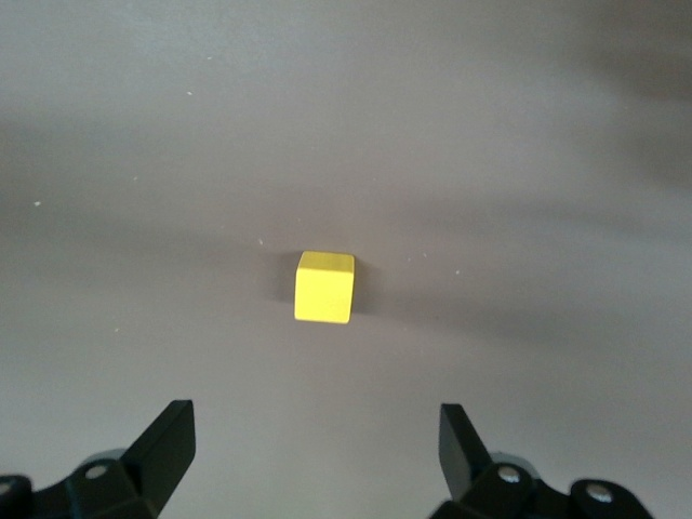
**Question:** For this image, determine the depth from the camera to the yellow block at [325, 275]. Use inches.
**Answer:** It's about 14.3 in away.

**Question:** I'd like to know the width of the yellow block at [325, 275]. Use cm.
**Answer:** About 5.0 cm across.

